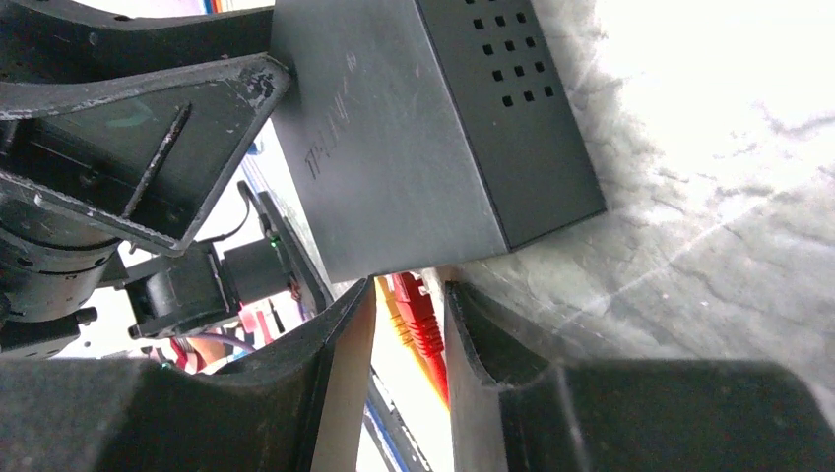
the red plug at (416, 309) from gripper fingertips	2.1cm
